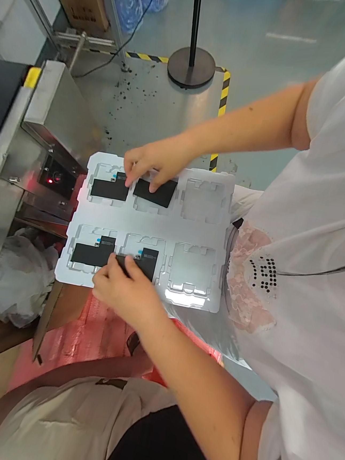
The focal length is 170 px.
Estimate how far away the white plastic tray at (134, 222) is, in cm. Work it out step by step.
Endpoints: (68, 223), (226, 255)
Actual size ≈ 32.7 cm
Size in the image = √((226 - 68)² + (255 - 223)²) = 161 px
Distance = focal length × actual size / size in the image = 170 × 32.7 / 161 = 34.5 cm
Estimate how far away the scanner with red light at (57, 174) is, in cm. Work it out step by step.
Endpoints: (42, 168), (74, 187)
Actual size ≈ 8.1 cm
Size in the image = √((74 - 42)² + (187 - 168)²) = 37 px
Distance = focal length × actual size / size in the image = 170 × 8.1 / 37 = 37.2 cm
